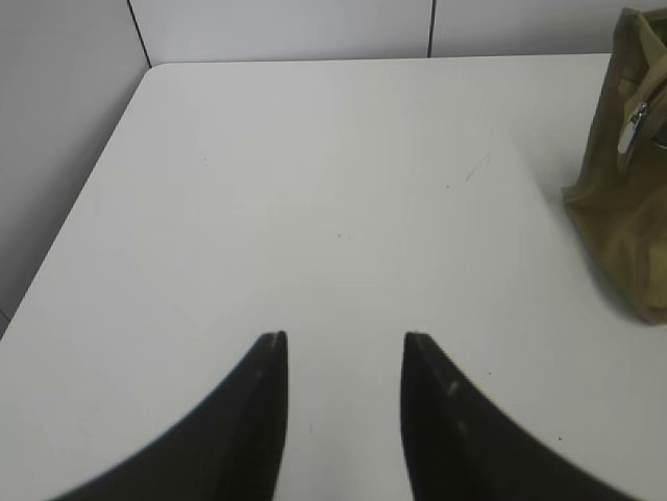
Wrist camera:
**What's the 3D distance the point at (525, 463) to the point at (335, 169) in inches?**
19.6

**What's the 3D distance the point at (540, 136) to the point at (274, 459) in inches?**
21.7

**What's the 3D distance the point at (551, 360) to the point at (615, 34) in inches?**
9.4

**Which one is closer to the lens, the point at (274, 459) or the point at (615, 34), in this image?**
point at (274, 459)

